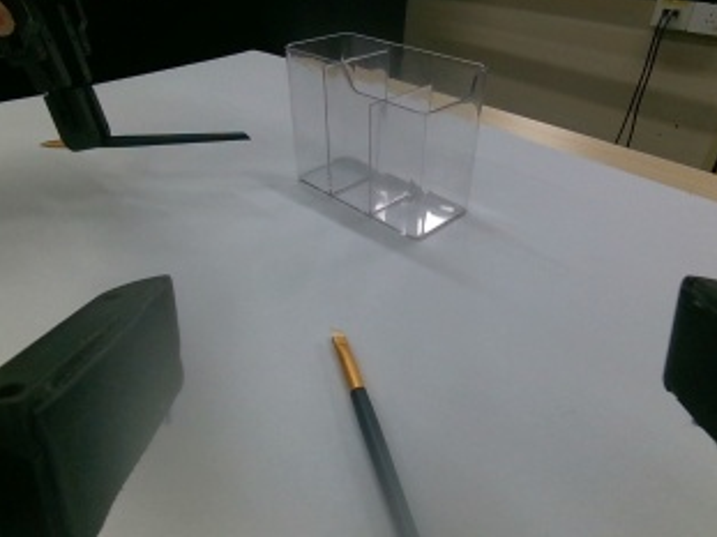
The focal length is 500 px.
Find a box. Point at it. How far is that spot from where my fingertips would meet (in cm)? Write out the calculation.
Where the fingertips would meet: pixel (414, 288), depth ≈ 11.2 cm
Box: pixel (383, 127), depth ≈ 29.9 cm
Forward = object depth − fingertip depth = 29.9 − 11.2 = 18.7 cm
Right of the fingertips ≈ -0.4 cm
Down from the fingertips ≈ -8.5 cm
Total distance = √(forward² + right² + down²) = √(18.7² + (-0.4)² + (-8.5)²) = 20.5 cm
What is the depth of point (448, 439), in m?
0.206
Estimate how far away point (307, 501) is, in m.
0.184
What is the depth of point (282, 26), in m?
1.365
